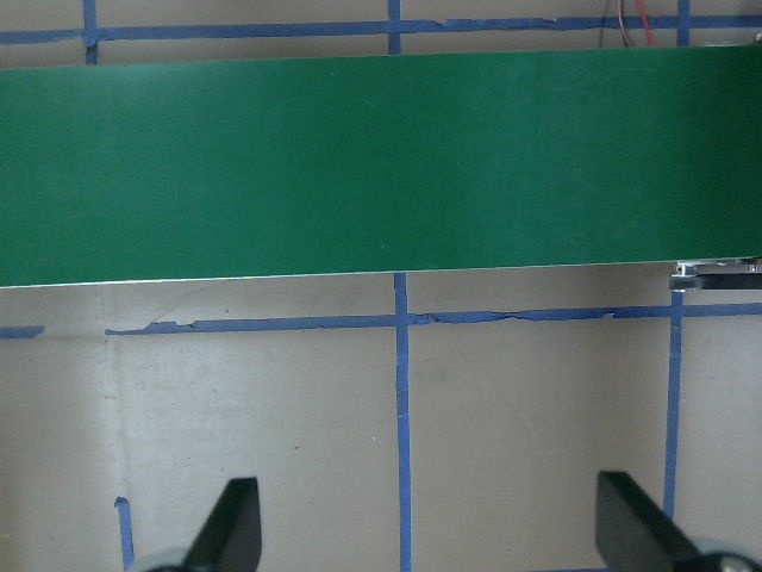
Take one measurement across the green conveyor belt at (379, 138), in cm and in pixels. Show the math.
Real size ≈ 14.8 cm
Opposite edges: (376, 57), (384, 270)
Apparent size = √((384 − 376)² + (270 − 57)²) = 213 px
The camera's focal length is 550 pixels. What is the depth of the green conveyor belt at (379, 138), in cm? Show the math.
Distance = focal length × real size / apparent size = 550 × 14.8 / 213 = 38.2 cm
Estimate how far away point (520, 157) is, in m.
0.392
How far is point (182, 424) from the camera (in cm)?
47.9
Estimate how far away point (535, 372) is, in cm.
48.2
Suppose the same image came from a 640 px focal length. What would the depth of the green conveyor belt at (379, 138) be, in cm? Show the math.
Distance = focal length × real size / apparent size = 640 × 14.8 / 213 = 44.5 cm
